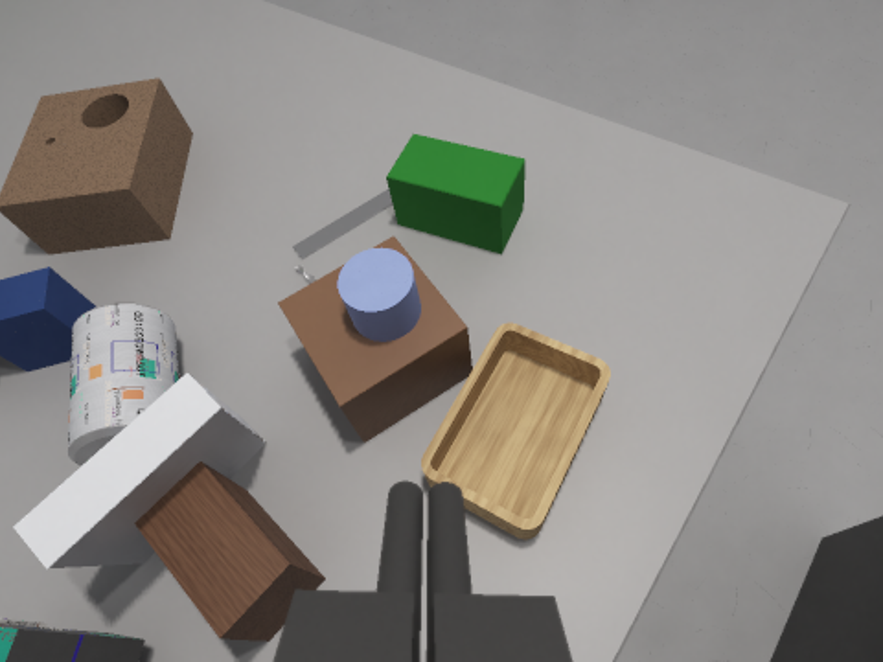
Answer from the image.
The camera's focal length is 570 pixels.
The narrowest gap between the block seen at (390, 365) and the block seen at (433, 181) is 60 millimetres.
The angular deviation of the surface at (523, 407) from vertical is 90°.
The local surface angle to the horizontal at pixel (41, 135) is 1°.
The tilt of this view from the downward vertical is 30°.
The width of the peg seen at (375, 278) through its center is 48 millimetres.
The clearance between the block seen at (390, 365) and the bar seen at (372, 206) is 86 millimetres.
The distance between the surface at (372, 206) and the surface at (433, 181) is 92 millimetres.
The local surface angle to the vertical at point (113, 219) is 0°.
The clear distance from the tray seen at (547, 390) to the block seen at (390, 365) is 7 millimetres.
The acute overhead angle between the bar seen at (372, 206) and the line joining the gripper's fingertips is 35°.
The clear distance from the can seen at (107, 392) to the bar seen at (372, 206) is 121 millimetres.
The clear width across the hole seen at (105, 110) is 47 millimetres.
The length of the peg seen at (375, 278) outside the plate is 39 millimetres.
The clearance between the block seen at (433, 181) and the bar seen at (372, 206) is 5 millimetres.
